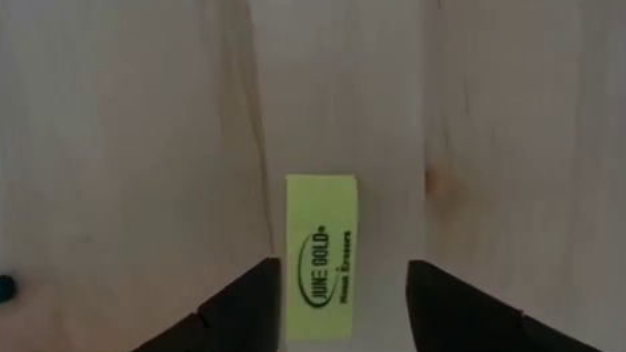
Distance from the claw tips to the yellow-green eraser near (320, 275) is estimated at 2 cm.
